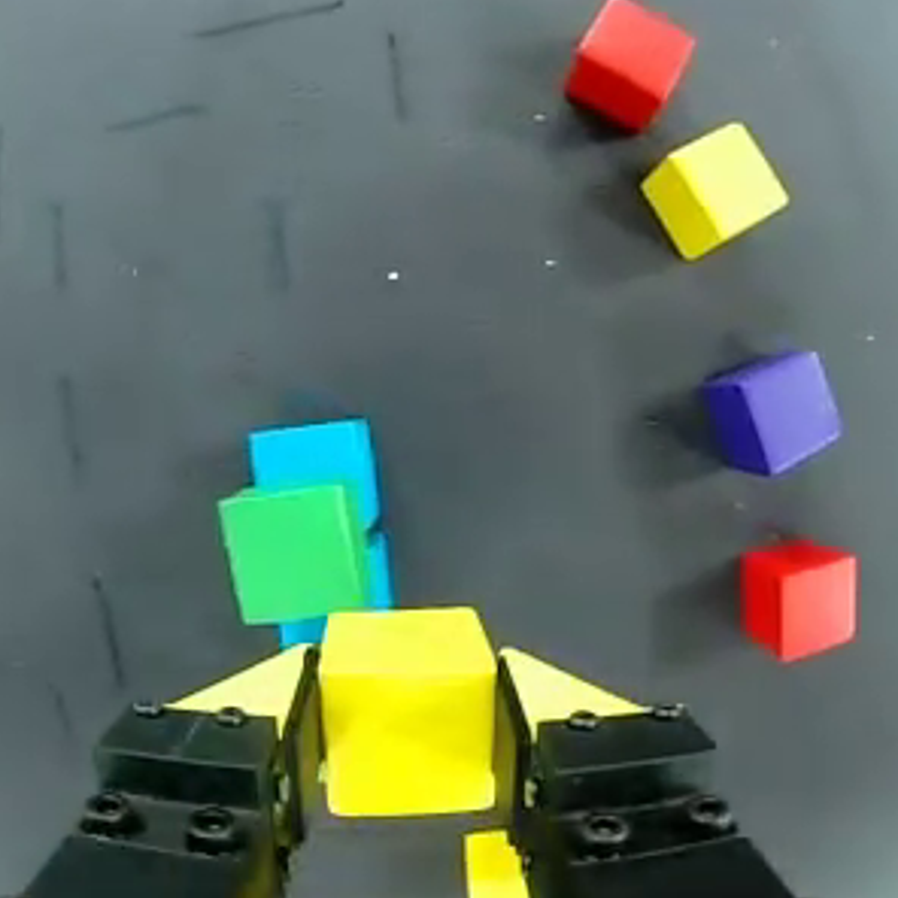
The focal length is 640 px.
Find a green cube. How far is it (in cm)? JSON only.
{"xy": [298, 553], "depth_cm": 14.2}
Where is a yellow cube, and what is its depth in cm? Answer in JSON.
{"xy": [711, 189], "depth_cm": 16.5}
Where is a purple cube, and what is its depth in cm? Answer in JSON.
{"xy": [772, 408], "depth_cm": 16.5}
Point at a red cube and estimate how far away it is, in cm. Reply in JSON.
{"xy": [629, 59], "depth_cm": 16.5}
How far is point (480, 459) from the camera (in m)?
0.199
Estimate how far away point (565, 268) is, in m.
0.197
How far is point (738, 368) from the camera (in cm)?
19.3
